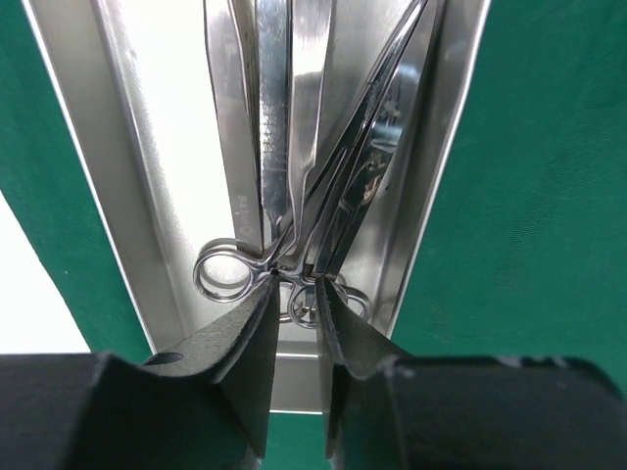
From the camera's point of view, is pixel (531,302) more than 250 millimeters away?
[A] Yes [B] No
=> B
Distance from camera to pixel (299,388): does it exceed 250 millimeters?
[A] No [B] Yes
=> A
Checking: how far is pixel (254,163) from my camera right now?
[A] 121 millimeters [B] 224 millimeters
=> A
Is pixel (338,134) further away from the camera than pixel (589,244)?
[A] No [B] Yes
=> A
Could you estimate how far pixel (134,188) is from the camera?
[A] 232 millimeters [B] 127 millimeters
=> B
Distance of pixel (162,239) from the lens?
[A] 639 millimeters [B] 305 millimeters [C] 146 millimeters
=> C
